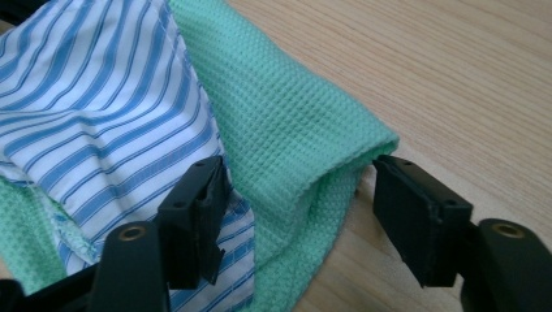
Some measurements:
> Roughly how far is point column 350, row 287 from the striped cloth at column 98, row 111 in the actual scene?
Somewhere around 11.4 cm.
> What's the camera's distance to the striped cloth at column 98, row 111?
I'd estimate 10.5 cm.
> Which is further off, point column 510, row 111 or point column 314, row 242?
I'd go with point column 510, row 111.
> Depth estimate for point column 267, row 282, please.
Around 8.6 cm.
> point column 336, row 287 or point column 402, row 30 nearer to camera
Pretty sure it's point column 336, row 287.
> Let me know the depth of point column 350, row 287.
That's 10.2 cm.
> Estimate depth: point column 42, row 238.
8.9 cm, roughly.
